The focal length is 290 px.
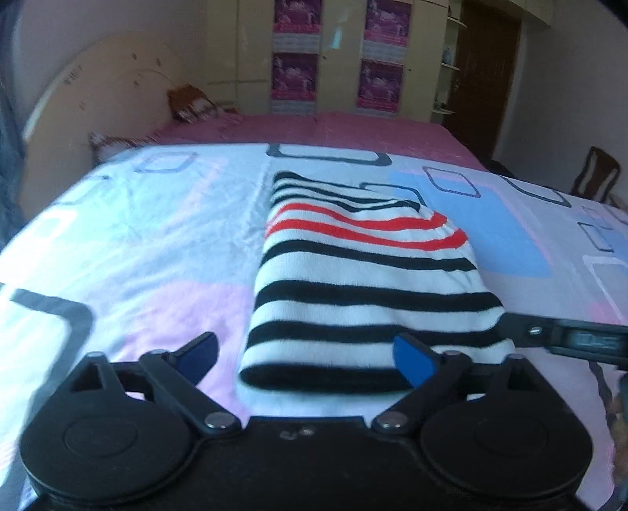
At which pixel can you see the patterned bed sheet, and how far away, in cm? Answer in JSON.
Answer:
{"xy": [137, 244], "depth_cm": 32.1}

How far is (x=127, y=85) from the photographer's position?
103.5cm

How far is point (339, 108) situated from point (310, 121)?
2.677ft

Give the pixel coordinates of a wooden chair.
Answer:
(597, 173)

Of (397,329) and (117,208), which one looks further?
(117,208)

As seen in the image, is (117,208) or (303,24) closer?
(117,208)

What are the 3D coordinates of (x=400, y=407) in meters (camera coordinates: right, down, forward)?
(0.023, 0.035, 0.065)

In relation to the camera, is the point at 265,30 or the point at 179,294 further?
the point at 265,30

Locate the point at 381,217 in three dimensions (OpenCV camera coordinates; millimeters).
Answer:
(79, -52, 302)

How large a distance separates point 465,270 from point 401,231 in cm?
7.7

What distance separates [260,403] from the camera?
0.189m

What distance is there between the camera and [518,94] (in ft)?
7.814

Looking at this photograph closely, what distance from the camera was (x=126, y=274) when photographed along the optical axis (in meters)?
0.279

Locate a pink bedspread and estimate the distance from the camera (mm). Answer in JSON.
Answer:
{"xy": [314, 130], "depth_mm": 1592}

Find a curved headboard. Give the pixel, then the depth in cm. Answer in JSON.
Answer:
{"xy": [98, 102], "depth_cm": 86.7}

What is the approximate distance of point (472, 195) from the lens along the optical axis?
0.503 metres

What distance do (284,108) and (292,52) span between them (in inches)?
21.55

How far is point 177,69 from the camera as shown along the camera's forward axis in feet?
4.973

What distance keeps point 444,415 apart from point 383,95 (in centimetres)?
280.3

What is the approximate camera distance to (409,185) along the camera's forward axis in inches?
19.98

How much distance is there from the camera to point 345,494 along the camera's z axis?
0.130 ft
